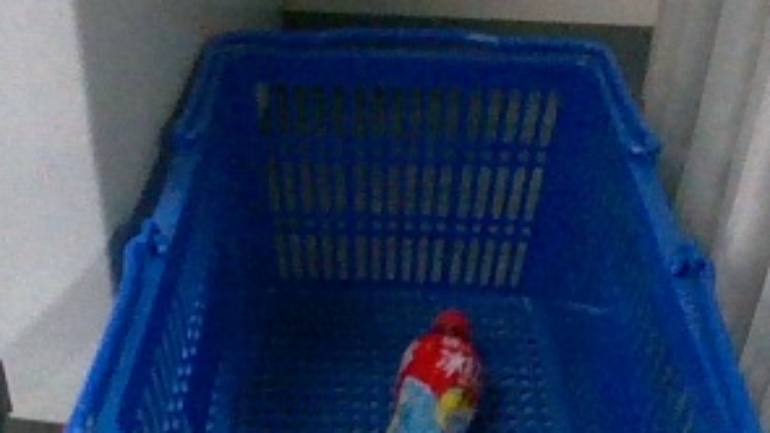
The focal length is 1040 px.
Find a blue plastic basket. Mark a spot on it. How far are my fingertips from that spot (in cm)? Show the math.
Where the fingertips would meet: at (422, 396), depth ≈ 10.0 cm
Blue plastic basket: at (366, 183), depth ≈ 90.1 cm
Forward = object depth − fingertip depth = 90.1 − 10.0 = 80.1 cm
Right of the fingertips ≈ 1.5 cm
Down from the fingertips ≈ -0.5 cm
Distance = √(forward² + right² + down²) = √(80.1² + 1.5² + (-0.5)²) = 80.1 cm
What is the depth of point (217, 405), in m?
0.746
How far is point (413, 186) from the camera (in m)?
0.901
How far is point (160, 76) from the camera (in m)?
0.709
